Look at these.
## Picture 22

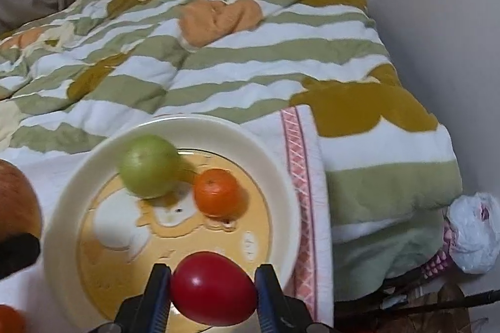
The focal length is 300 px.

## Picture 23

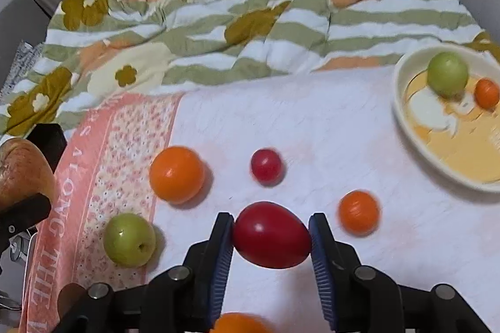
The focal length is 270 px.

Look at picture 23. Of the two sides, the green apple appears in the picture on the left.
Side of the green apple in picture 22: left.
